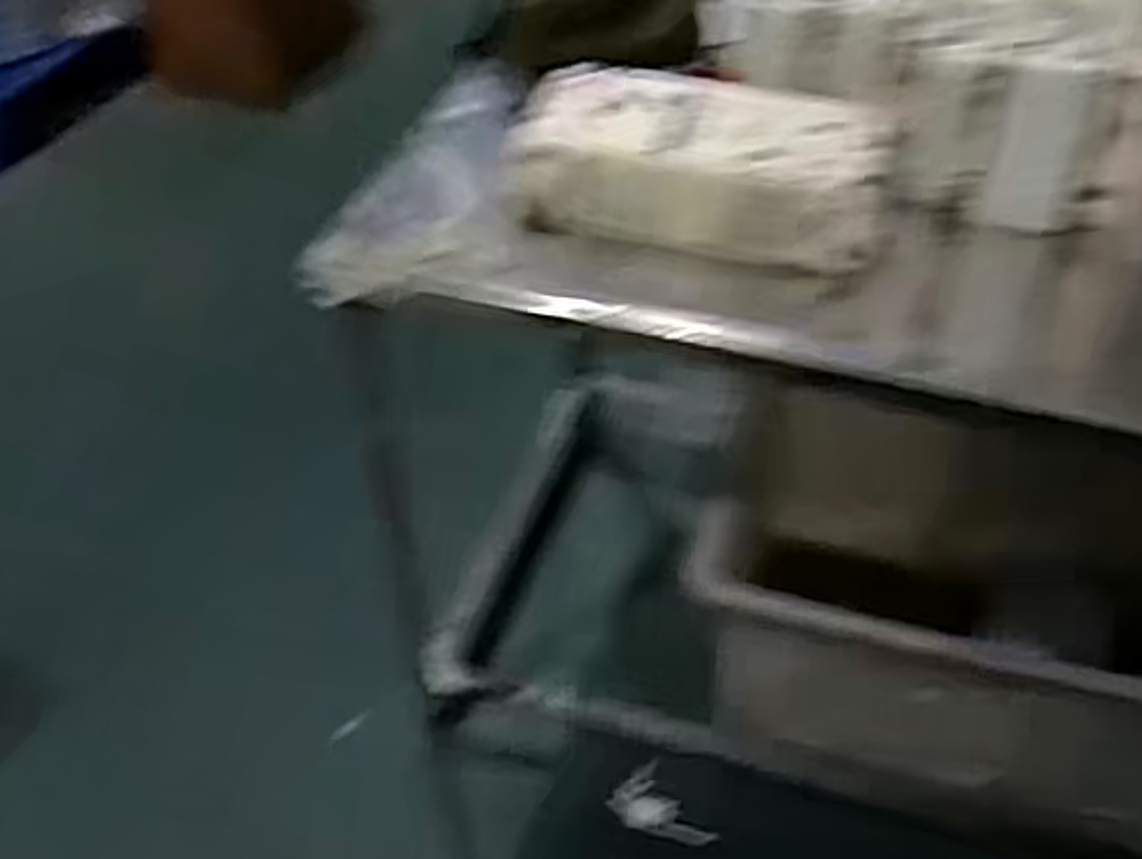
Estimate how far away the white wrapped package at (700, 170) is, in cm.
107.7
